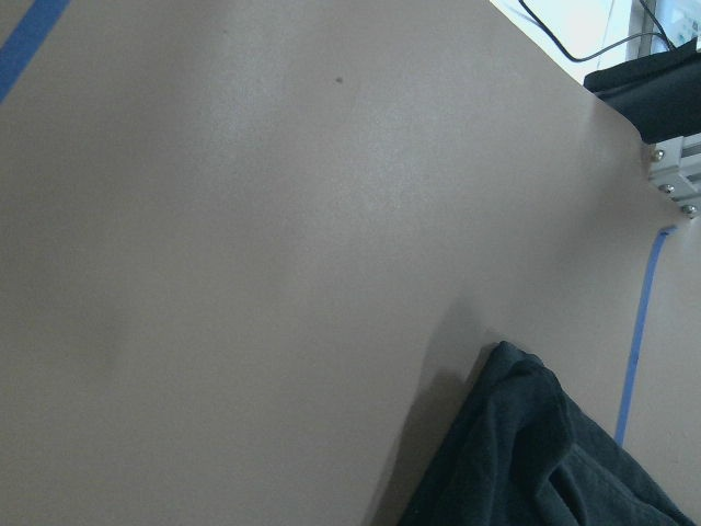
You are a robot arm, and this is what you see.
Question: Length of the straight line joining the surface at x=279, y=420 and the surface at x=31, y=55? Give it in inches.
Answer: 7.1 inches

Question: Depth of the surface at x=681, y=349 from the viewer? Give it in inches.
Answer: 15.4 inches

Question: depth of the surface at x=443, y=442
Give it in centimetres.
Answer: 26.8 centimetres

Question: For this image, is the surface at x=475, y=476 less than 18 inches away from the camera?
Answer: yes

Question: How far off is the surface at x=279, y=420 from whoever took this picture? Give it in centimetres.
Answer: 23.1 centimetres

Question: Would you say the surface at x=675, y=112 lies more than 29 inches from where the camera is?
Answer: no

